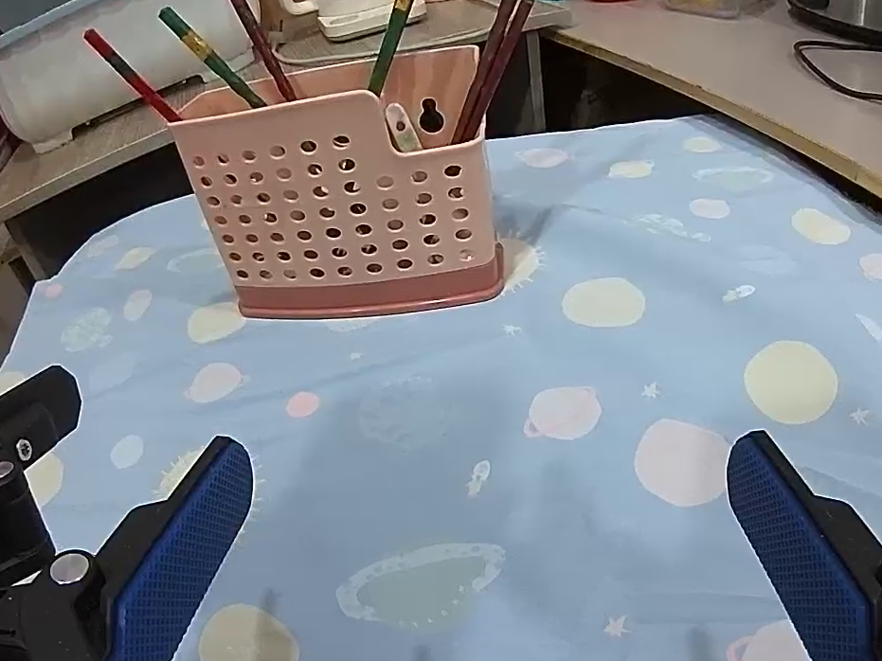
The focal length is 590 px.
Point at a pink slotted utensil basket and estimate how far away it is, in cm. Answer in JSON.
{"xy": [325, 222], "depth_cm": 33.1}
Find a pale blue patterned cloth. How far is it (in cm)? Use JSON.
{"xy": [488, 589], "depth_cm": 22.0}
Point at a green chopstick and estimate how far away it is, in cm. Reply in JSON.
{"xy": [220, 68], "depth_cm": 29.1}
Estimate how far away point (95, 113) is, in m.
0.613
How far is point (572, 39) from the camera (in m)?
0.693
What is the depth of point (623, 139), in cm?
53.3
